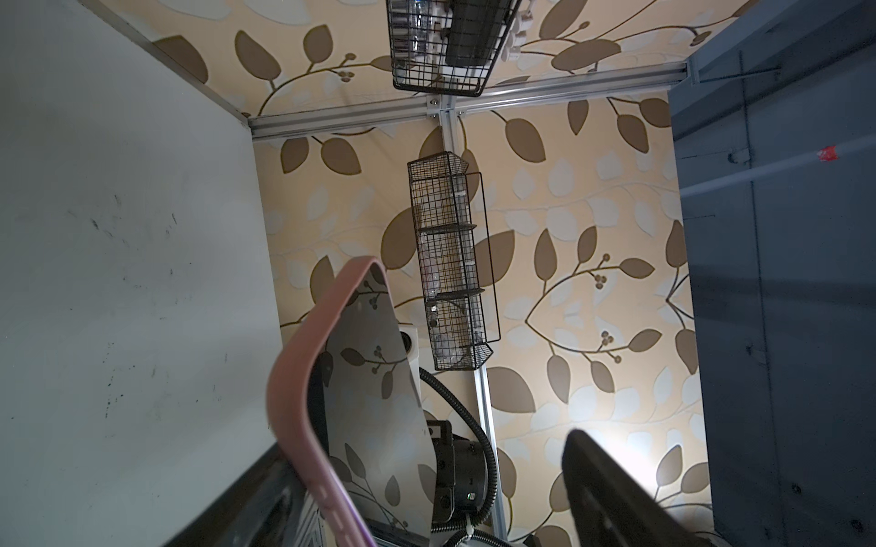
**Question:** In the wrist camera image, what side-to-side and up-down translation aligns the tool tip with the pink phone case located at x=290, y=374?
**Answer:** Depth aside, aligning with the pink phone case needs a move of 33 millimetres to the left and 37 millimetres up.

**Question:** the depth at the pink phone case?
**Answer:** Looking through the camera, the pink phone case is about 69 millimetres away.

